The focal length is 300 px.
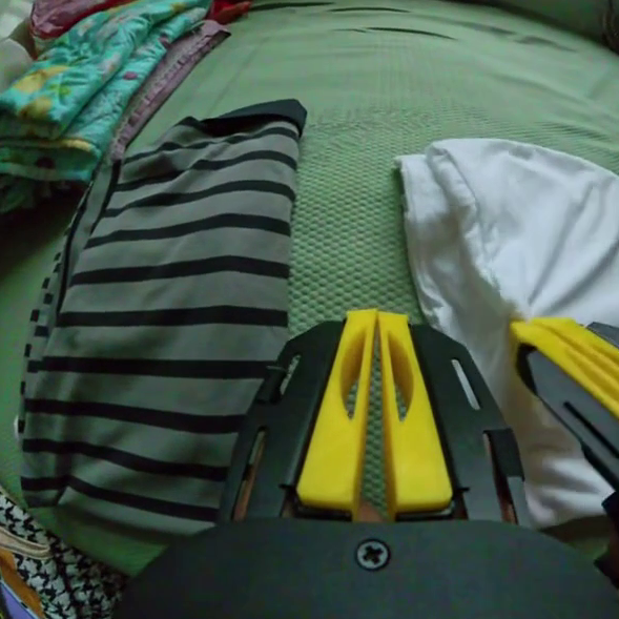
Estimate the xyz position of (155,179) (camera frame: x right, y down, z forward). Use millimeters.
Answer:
(-170, -138, 286)

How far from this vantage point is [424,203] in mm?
236

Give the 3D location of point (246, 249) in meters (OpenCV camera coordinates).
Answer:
(-0.051, -0.048, 0.236)

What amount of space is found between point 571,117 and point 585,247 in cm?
34.4

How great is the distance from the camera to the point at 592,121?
30.3cm

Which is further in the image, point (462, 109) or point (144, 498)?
point (462, 109)

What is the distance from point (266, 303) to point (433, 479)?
19.0cm

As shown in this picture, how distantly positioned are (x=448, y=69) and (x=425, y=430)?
1.933 ft

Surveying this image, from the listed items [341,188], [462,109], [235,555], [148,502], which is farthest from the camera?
[462,109]

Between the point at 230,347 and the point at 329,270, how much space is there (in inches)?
4.10

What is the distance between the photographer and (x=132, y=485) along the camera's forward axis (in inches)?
8.16

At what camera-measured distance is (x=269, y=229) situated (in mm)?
247

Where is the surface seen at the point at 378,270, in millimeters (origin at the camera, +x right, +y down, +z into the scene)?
(58, -34, 247)

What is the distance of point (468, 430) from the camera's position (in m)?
0.067

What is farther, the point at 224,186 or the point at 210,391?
the point at 224,186

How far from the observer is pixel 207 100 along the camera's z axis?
0.452 metres

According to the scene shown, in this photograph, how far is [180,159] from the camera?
284mm

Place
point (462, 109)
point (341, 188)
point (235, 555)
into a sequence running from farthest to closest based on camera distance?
point (462, 109)
point (341, 188)
point (235, 555)

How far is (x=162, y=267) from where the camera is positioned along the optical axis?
24.2 cm

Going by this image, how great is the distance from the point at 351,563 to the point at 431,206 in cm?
25.5

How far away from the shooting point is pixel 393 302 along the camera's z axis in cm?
23.7

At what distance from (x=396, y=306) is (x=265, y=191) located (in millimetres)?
153
